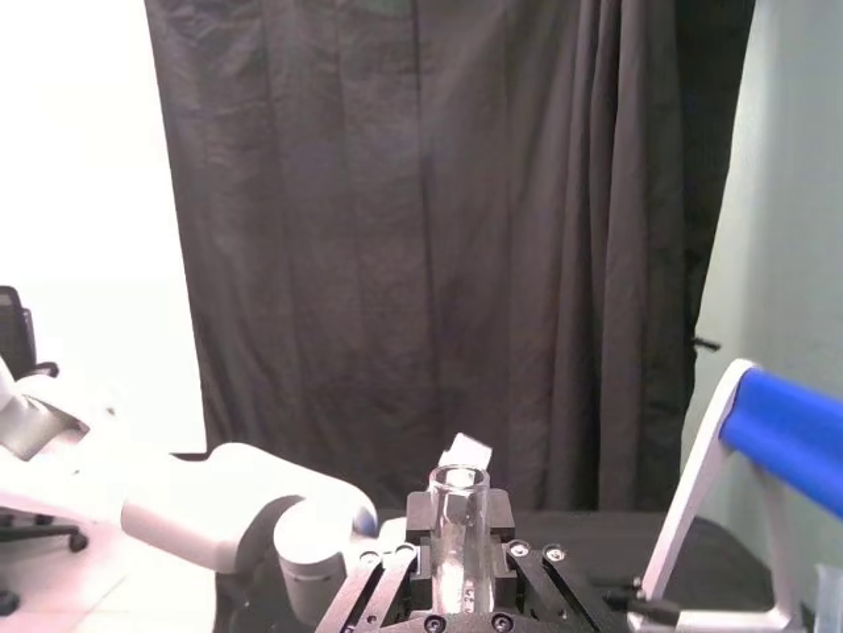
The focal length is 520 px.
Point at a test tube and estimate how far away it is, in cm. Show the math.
Pixel: (461, 561)
Edges: (431, 540), (489, 538)
Size in the image = sqrt((489 - 431)^2 + (540 - 538)^2) = 58 px
True size ≈ 1.7 cm
Distance from the camera = focal length * true size / size in the image = 520 * 1.7 / 58 = 15.2 cm
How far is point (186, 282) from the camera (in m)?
1.359
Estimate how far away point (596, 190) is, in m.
0.938
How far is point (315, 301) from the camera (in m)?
1.301
